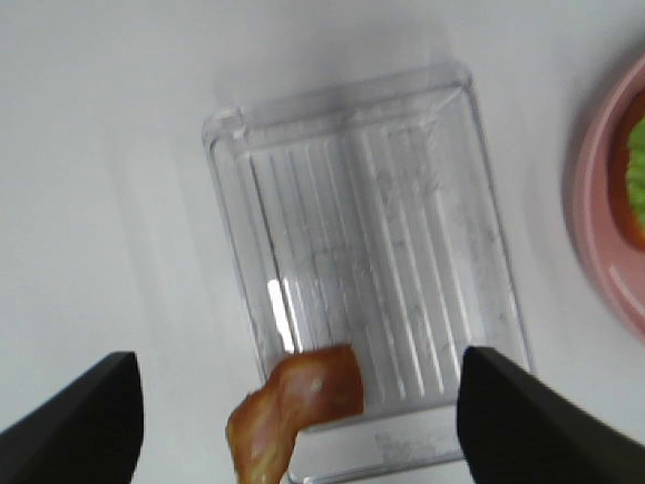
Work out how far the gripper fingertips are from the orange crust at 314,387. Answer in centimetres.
20.1 cm
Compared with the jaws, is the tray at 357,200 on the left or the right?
right
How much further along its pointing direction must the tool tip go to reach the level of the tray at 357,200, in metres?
0.200 m
